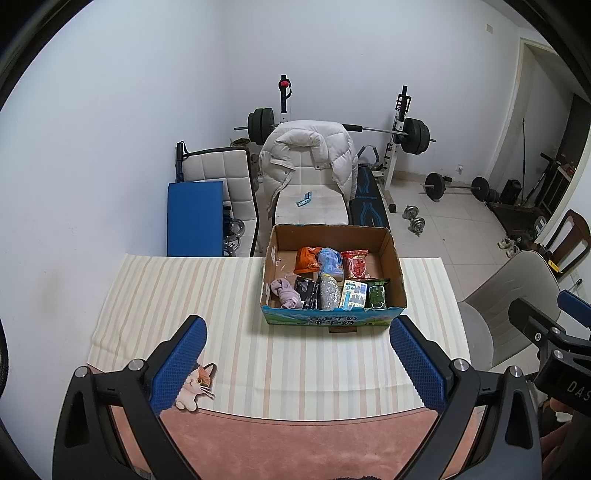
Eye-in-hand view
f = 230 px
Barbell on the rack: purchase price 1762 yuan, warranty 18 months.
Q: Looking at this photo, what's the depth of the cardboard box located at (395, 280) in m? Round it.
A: 0.53
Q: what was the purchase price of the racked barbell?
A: The racked barbell cost 1762 yuan.
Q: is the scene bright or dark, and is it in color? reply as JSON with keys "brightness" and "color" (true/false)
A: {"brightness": "bright", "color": true}
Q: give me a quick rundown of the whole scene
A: A cardboard box full of packaged items sits on a table with a striped cloth, with dark gripper arms with blue pads in the foreground. Behind it are a chair with a white puffy jacket over it and a barbell on a rack. The room has white walls and a pale tiled floor, with more weights on the right.
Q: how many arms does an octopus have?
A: Eight arms
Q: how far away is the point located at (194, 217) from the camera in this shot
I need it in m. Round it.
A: 1.00
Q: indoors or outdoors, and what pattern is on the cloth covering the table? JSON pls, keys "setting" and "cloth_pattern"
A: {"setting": "indoors", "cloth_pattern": "striped"}
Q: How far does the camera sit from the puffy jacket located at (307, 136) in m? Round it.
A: 1.18
